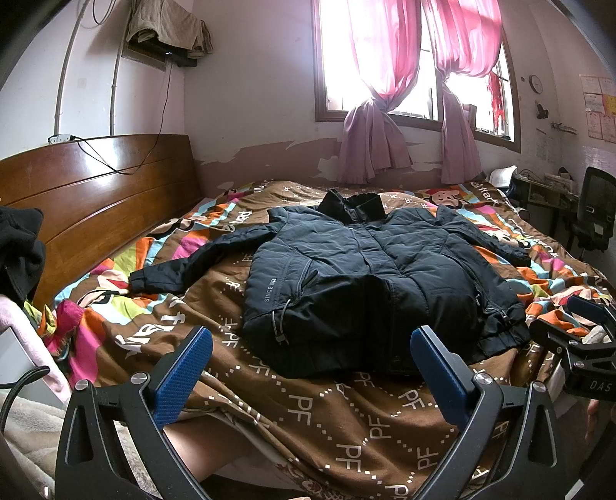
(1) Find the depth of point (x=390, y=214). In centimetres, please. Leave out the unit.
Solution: 76.7
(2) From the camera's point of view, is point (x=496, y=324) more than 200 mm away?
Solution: yes
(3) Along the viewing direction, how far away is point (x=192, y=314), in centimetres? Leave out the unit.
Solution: 36.0
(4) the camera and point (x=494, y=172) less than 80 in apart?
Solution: yes
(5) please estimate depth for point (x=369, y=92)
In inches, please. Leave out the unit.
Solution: 48.8
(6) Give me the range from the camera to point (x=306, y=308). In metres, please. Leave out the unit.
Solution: 0.275
